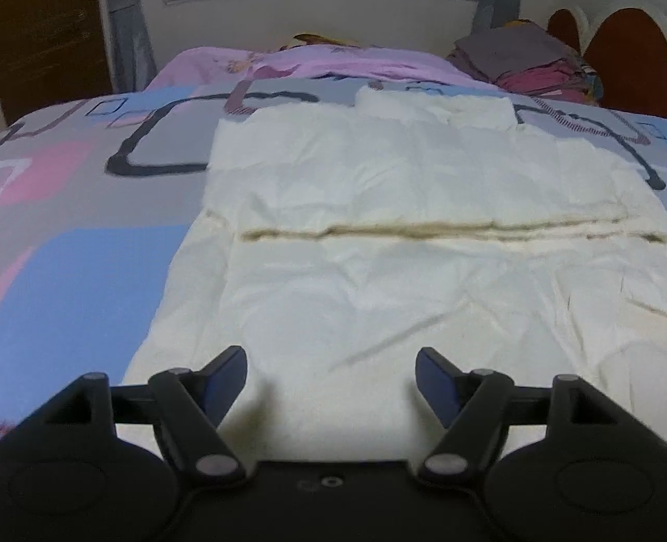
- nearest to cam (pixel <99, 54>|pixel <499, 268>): pixel <499, 268>
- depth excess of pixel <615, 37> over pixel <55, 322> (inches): 34.3
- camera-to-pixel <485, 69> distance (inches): 53.8
